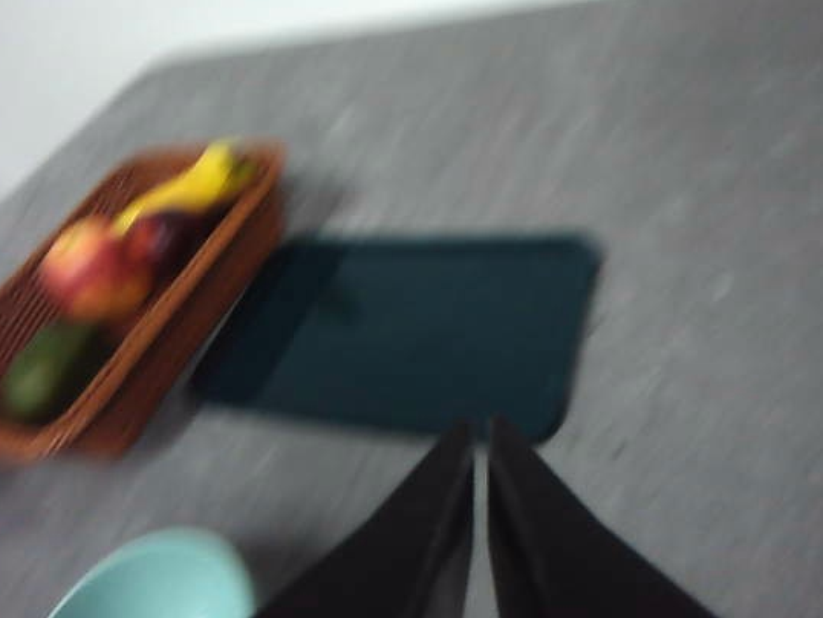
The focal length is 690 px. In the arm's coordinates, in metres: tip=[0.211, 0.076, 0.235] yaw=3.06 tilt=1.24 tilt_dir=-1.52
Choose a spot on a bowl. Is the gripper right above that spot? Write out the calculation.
Bowl: pixel (181, 575)
Spot straight below the gripper: below the picture
Offset right in the picture ≈ -0.221 m
Offset up in the picture ≈ 0.085 m
Picture right, in the arm's axes = (cos(yaw), sin(yaw)) = (cos(3.06), sin(3.06)) = (-0.997, 0.082)
Picture up, in the arm's axes = (-sin(yaw), cos(yaw)) = (-0.082, -0.997)
Move = offset right × picture right + offset up × picture up = -0.221 × (-0.997, 0.082) + 0.085 × (-0.082, -0.997) = (0.213, -0.103) m
Target = tip + move = (0.211, 0.076) + (0.213, -0.103) = (0.424, -0.027) m
Distance to move = √(0.213² + (-0.103)²) = 0.237 m
Lined up (within 0.02 m)? 0.237 ≥ 0.02, so no
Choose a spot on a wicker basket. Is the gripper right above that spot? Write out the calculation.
Wicker basket: pixel (106, 418)
Spot straight below the gripper: below the picture
Offset right in the picture ≈ -0.306 m
Offset up in the picture ≈ 0.192 m
Picture right, in the arm's axes = (cos(yaw), sin(yaw)) = (cos(3.06), sin(3.06)) = (-0.997, 0.082)
Picture up, in the arm's axes = (-sin(yaw), cos(yaw)) = (-0.082, -0.997)
Move = offset right × picture right + offset up × picture up = -0.306 × (-0.997, 0.082) + 0.192 × (-0.082, -0.997) = (0.289, -0.217) m
Target = tip + move = (0.211, 0.076) + (0.289, -0.217) = (0.500, -0.141) m
Distance to move = √(0.289² + (-0.217)²) = 0.361 m
Lined up (within 0.02 m)? 0.361 ≥ 0.02, so no
